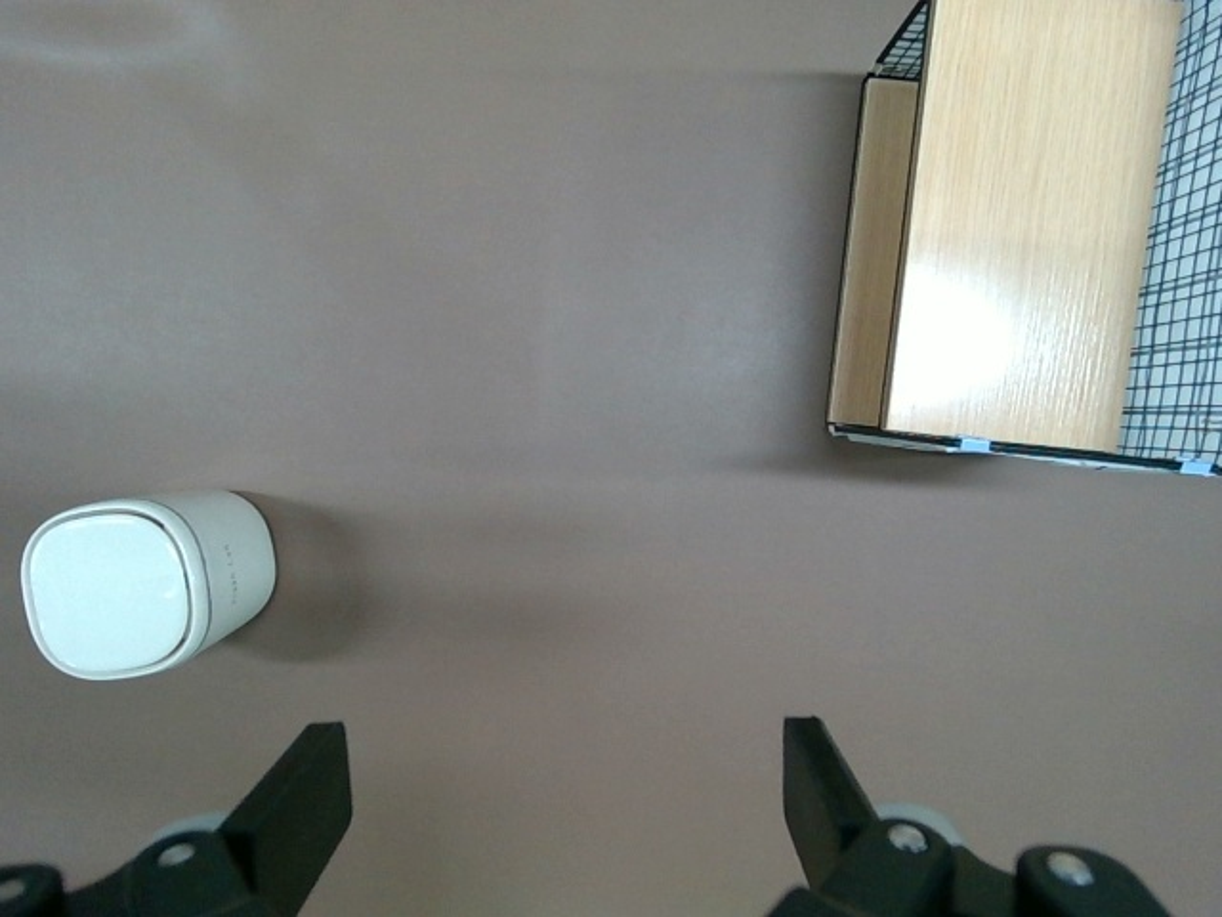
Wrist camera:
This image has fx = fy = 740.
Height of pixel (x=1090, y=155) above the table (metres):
0.138
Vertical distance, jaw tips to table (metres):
0.495
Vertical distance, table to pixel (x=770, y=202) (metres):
0.000
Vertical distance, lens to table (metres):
0.644
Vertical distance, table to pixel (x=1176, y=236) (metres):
0.152
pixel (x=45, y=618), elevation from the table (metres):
0.131
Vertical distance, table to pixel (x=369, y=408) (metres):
0.000
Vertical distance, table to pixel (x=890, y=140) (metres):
0.026
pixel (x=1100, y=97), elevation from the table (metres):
0.138
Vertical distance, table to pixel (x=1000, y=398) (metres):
0.140
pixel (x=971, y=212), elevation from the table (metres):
0.140
